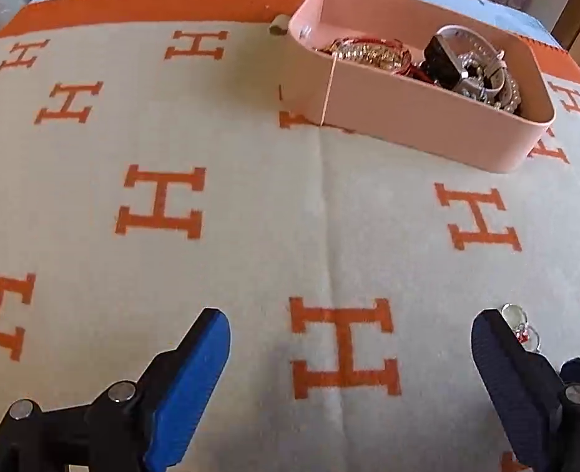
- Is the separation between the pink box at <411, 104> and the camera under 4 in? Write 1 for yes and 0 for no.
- 0
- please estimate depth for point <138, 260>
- 6.8 in
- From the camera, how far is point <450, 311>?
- 6.7 in
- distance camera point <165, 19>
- 11.3 in
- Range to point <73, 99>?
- 9.0 in
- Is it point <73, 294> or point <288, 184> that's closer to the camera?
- point <73, 294>
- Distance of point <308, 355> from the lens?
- 6.2 in
